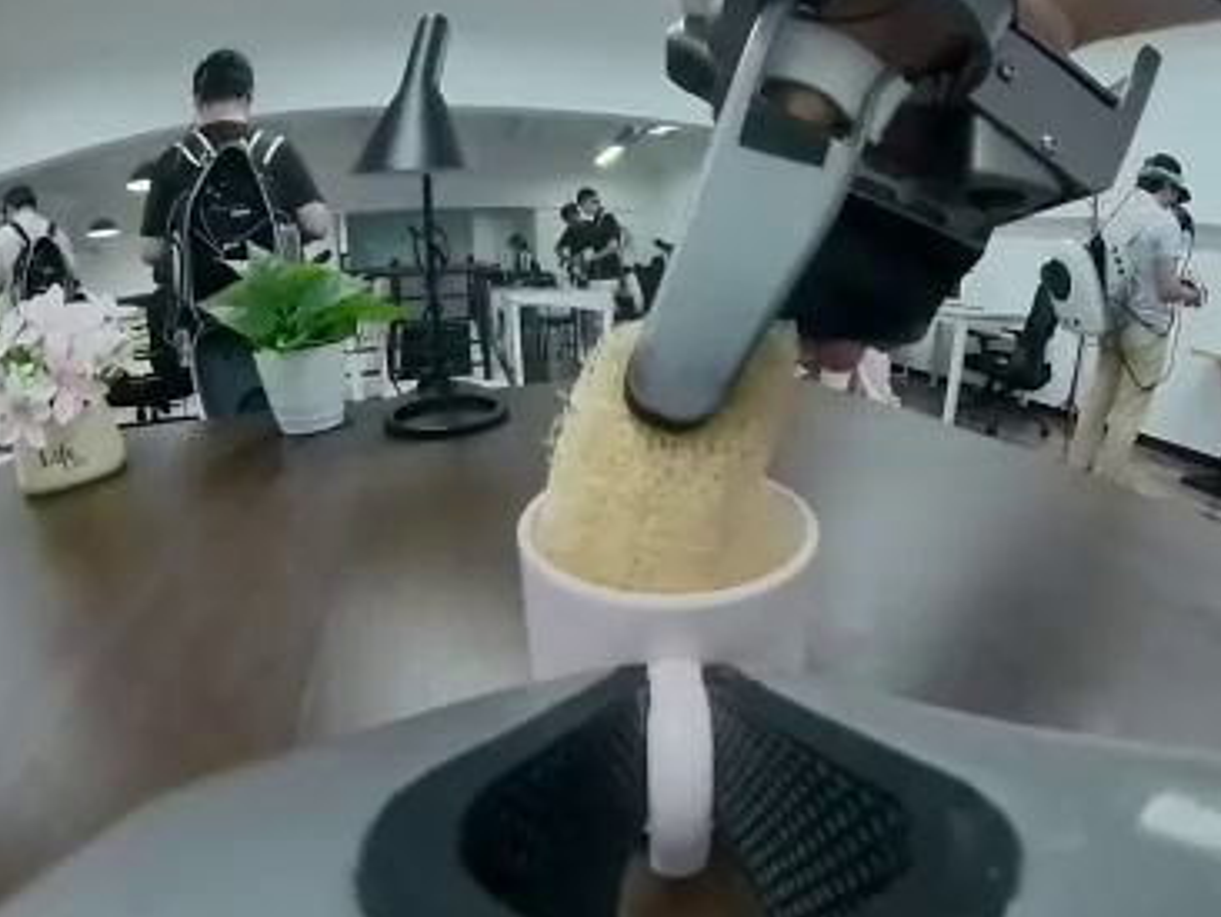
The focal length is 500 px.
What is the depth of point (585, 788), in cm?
7.6
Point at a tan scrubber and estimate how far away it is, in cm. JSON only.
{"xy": [642, 511], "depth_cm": 12.3}
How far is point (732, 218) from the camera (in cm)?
10.4
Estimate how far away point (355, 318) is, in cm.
50.7
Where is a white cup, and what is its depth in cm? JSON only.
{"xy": [582, 625], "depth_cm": 11.1}
